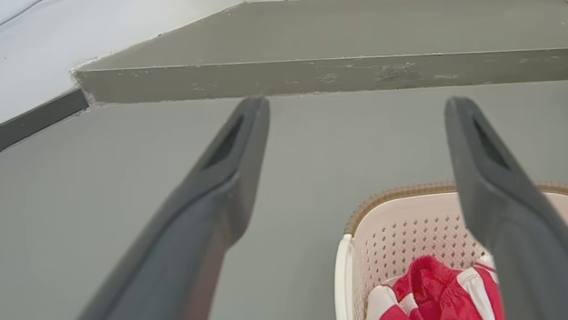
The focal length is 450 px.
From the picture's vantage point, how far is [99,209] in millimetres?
683

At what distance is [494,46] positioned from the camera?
2.389ft

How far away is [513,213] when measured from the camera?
6.9 centimetres

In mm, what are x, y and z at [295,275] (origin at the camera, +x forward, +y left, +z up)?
(571, -16, -139)

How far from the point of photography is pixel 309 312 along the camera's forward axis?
54.0cm

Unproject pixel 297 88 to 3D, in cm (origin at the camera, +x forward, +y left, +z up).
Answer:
(79.7, -2.4, 13.0)

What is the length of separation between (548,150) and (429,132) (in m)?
0.18

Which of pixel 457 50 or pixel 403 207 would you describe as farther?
pixel 457 50

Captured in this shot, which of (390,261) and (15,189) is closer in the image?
(390,261)

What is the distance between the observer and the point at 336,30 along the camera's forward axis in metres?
0.82

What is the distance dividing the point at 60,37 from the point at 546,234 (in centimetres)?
83.0

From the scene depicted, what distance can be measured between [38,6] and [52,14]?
23 millimetres

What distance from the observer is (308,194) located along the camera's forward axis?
0.65m

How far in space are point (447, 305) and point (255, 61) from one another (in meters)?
0.51

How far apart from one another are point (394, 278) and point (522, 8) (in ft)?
2.06

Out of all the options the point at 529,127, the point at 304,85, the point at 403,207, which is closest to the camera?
the point at 403,207

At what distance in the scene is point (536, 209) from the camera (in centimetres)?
6.8

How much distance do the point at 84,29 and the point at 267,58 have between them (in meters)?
0.31

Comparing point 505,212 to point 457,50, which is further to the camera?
point 457,50

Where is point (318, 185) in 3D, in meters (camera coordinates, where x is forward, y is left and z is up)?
(0.661, -0.051, -0.036)

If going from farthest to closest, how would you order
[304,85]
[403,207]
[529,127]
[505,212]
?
1. [304,85]
2. [529,127]
3. [403,207]
4. [505,212]

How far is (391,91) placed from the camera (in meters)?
0.78

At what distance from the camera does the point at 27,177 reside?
2.447 ft
